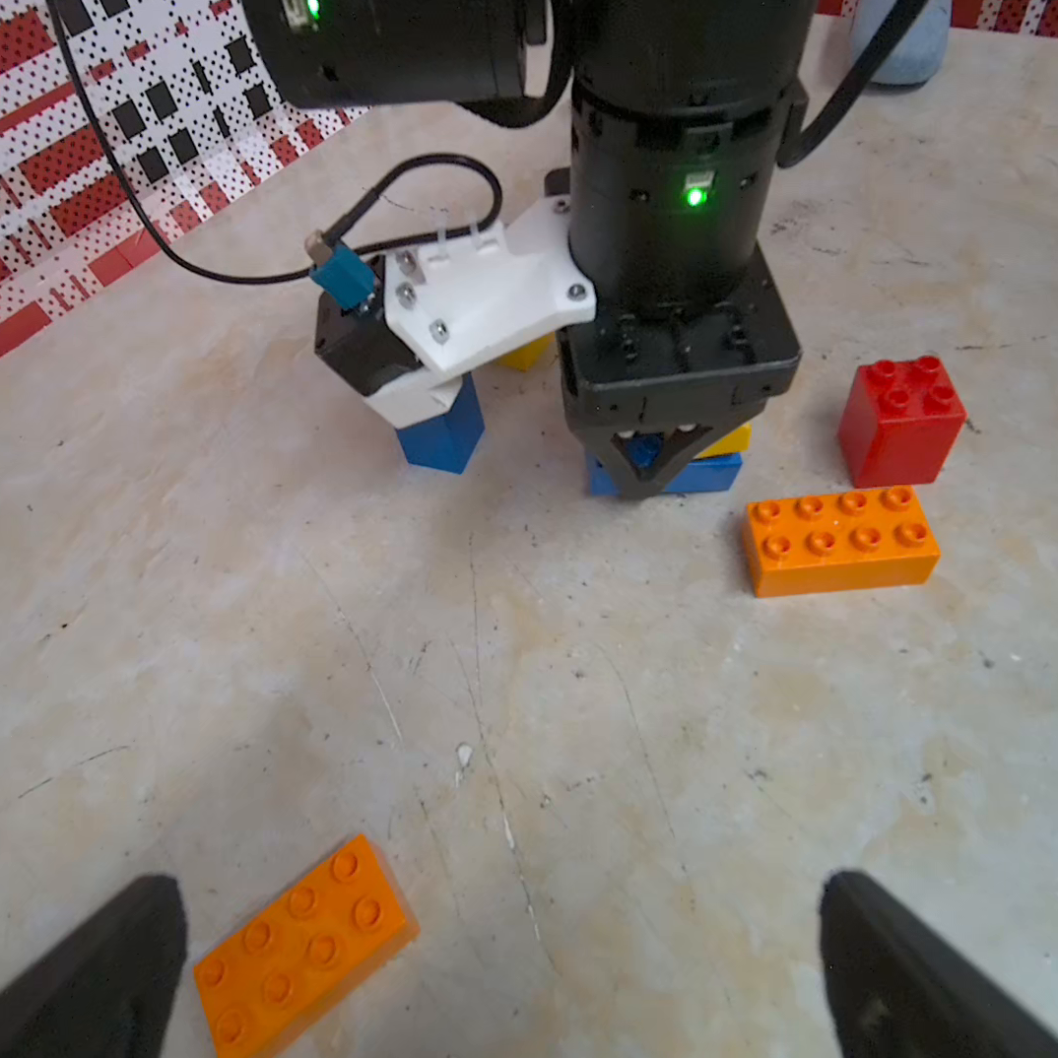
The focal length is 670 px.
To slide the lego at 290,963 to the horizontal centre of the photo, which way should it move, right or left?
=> Right.
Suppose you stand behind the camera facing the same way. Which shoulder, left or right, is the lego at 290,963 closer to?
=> Left.
